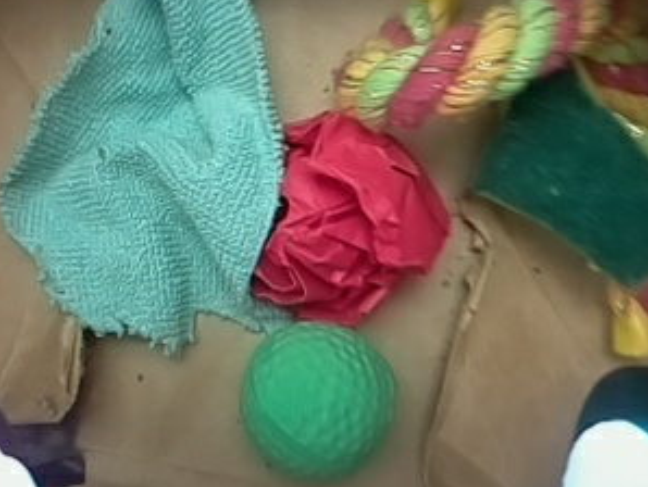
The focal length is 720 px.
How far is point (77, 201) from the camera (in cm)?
19.6
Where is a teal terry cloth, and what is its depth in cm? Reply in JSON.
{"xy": [140, 188], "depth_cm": 19.5}
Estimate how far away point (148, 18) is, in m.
0.198
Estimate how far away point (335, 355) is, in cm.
17.8
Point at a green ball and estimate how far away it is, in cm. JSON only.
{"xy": [318, 396], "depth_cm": 17.2}
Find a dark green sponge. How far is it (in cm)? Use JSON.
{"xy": [559, 166], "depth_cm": 17.1}
